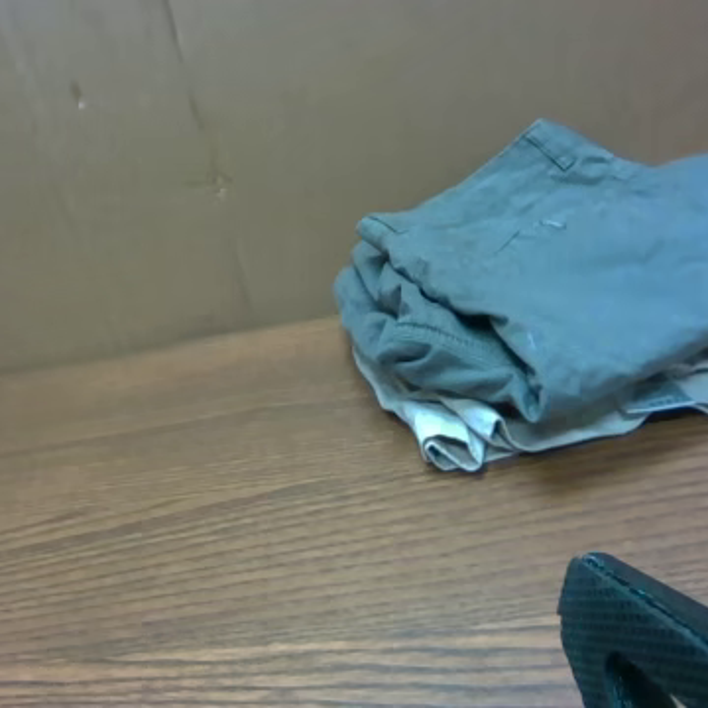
Test item: indicate whether the cloth at pixel column 531, row 292 is located left or right of the gripper. Tell me briefly.
Answer:
right
How far does the hand need to go straight ahead to be even with the cloth at pixel column 531, row 292? Round it. Tell me briefly.
Answer:
0.28 m in the pointing direction.
